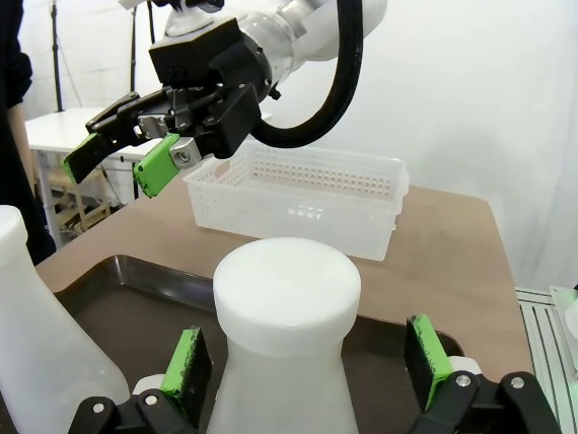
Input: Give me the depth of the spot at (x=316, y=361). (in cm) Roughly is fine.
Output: 12 cm.
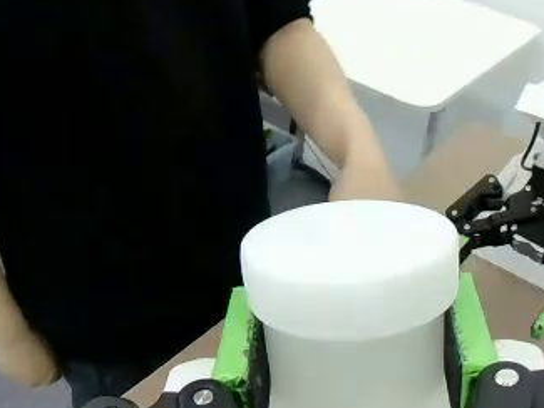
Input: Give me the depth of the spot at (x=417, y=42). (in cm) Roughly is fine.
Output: 114 cm.
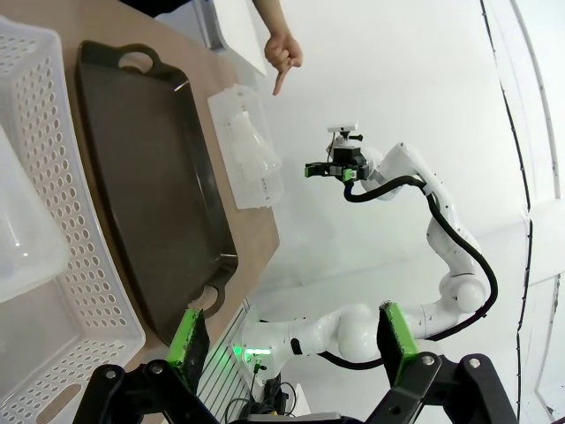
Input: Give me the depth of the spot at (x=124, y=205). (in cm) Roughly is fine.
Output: 36 cm.
